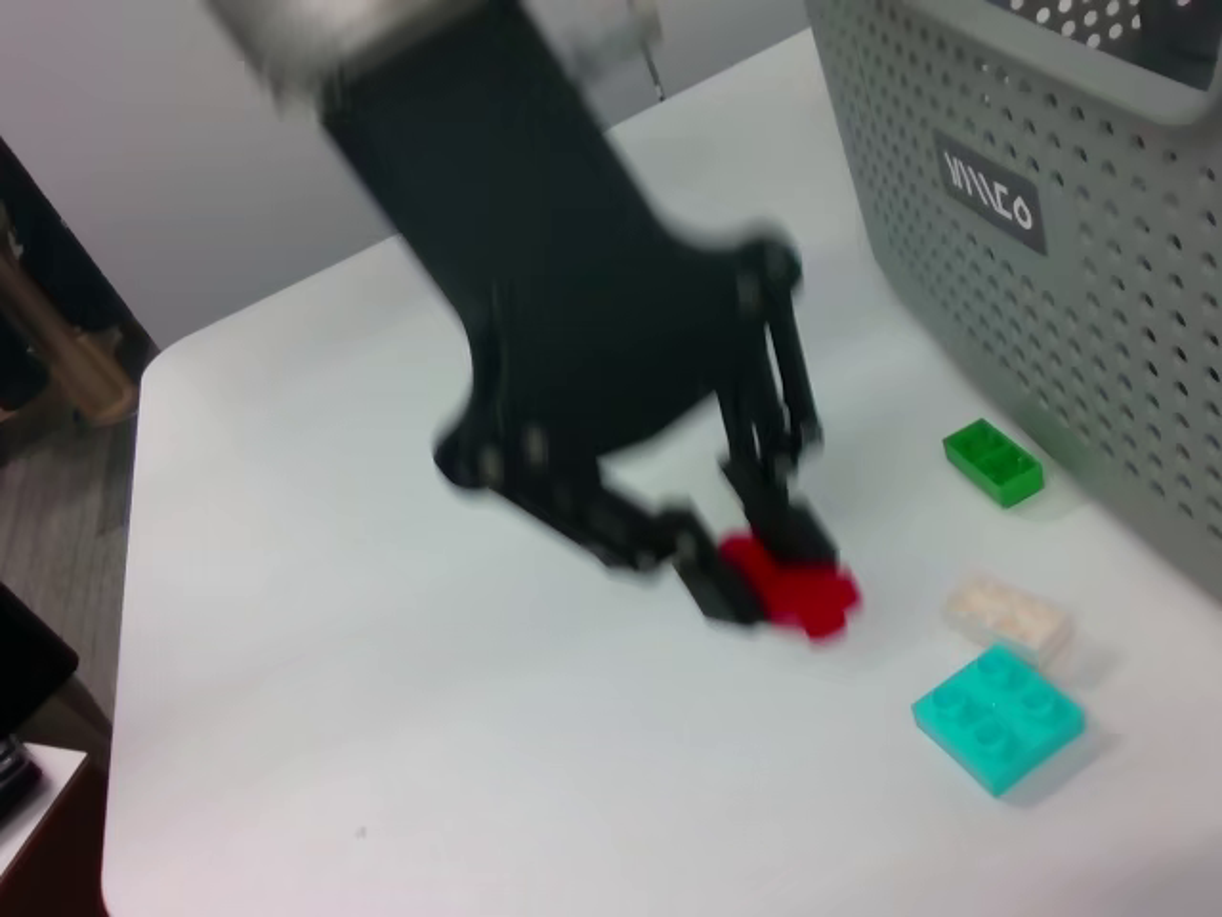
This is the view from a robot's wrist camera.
Input: What's the green brick located at [991, 463]'s width? I need it in cm. Return JSON.
Output: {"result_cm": 1.8}
Input: Length of the green brick located at [991, 463] (longest side)? I need it in cm. Return JSON.
Output: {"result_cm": 3.3}
Input: Straight-line distance, the cream brick located at [1007, 618] to the green brick located at [991, 463]? I need it in cm. Return JSON.
Output: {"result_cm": 6.0}
